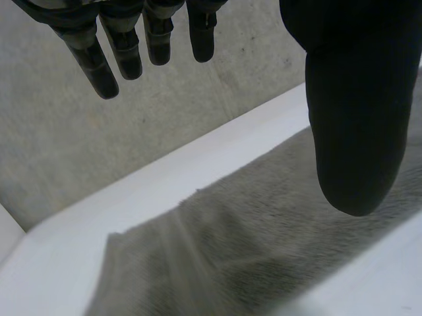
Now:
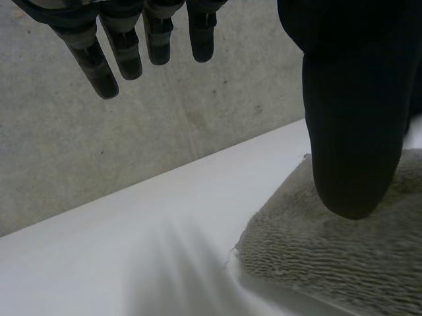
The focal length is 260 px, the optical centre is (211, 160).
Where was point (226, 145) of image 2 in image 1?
[259, 103]
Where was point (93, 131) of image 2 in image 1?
[133, 101]
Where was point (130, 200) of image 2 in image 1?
[179, 161]
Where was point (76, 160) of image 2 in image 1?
[121, 130]
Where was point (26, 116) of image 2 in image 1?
[72, 93]
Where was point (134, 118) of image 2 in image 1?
[170, 84]
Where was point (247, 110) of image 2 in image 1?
[276, 65]
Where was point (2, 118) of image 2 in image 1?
[51, 97]
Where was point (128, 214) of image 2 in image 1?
[182, 171]
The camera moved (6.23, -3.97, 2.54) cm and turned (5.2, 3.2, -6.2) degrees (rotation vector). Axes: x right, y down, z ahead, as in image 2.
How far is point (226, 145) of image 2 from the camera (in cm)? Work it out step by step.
Match in image 1: (259, 103)
Lens distortion: small
Without the rotation = (259, 103) rotated by (-5.2, -3.2, 6.2) degrees = (248, 132)
Shift in x = 248 − 226 = 22 px
Pixels from centre = 248 − 211 = 37 px
Depth = (focal length × move right − pixels from centre × move ahead) / shift = (260 × 6.23 − 37 × 2.54) / 22 = (1619.8 − 93.98) / 22 = 1525.82 / 22 = 69.4 cm
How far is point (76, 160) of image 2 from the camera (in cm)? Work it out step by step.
Match in image 1: (121, 130)
Lens distortion: small
Without the rotation = (121, 130) rotated by (-5.2, -3.2, 6.2) degrees = (108, 143)
Shift in x = 108 − 76 = 32 px
Pixels from centre = 108 − 211 = -103 px
Depth = (focal length × move right − pixels from centre × move ahead) / shift = (260 × 6.23 − (-103) × 2.54) / 32 = (1619.8 − (-261.62)) / 32 = 1881.42 / 32 = 58.8 cm
